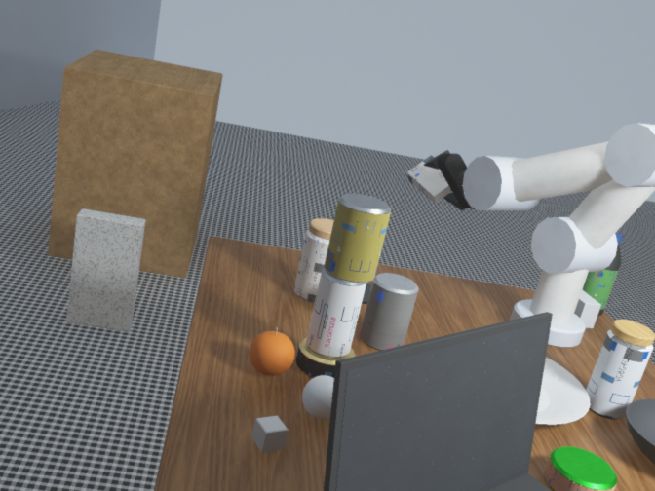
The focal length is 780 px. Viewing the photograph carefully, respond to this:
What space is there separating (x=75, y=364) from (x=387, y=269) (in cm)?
108.1

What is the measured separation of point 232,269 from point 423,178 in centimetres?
51.6

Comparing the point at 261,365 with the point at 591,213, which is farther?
the point at 591,213

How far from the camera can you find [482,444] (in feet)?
2.997

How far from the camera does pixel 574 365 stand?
1.357 meters

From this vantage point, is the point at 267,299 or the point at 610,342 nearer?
the point at 610,342

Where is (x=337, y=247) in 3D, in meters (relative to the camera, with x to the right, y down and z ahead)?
(0.014, 0.003, 1.069)

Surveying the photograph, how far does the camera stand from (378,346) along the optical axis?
1251 millimetres

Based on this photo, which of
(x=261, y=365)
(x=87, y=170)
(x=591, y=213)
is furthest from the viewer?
(x=87, y=170)

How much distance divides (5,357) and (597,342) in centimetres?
158.7

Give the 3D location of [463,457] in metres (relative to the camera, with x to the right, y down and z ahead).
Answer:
(0.155, 0.242, 0.892)

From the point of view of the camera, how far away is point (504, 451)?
948 mm

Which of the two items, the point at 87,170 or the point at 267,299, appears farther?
the point at 87,170

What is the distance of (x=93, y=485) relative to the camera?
1.765 m

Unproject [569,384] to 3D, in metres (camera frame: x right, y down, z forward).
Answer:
(0.384, 0.221, 1.245)

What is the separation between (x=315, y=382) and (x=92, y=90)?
6.373 ft

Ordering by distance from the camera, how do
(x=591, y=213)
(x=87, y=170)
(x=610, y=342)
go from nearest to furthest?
(x=610, y=342) → (x=591, y=213) → (x=87, y=170)

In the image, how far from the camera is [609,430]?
117.1 cm

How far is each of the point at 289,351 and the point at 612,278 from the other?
2.612ft

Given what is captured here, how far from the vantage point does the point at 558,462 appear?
0.993 meters

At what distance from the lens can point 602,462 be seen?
101.5cm

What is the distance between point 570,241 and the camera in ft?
4.436

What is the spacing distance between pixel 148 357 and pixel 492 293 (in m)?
1.170
